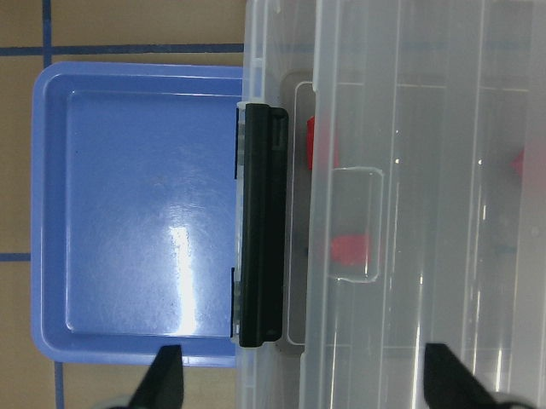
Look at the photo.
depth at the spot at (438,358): 133 millimetres
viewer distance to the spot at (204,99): 454 millimetres
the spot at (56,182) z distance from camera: 447 millimetres
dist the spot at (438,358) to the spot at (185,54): 424 millimetres
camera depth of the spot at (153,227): 460 millimetres
